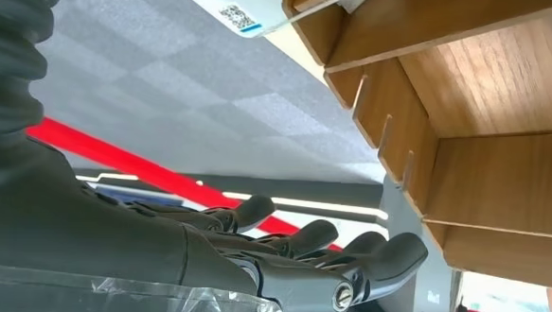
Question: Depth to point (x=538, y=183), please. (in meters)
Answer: around 0.178 m

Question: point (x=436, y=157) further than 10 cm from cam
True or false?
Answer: true

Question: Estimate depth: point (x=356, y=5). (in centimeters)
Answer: around 18.1 cm

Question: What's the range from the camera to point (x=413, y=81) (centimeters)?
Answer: around 21.4 cm

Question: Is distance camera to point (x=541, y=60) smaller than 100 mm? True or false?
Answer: false

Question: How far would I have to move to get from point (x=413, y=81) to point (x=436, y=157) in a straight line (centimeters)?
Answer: around 4.8 cm

